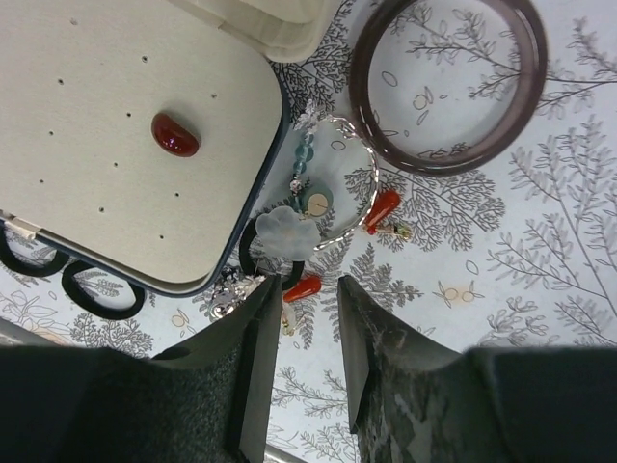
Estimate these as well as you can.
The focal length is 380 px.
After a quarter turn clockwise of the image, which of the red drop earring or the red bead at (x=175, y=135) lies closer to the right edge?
the red bead
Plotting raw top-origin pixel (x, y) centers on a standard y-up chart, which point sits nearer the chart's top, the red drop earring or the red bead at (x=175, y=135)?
the red drop earring
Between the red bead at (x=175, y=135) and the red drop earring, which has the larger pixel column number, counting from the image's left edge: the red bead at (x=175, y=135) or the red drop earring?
the red drop earring
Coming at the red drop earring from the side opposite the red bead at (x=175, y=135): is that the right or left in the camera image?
right
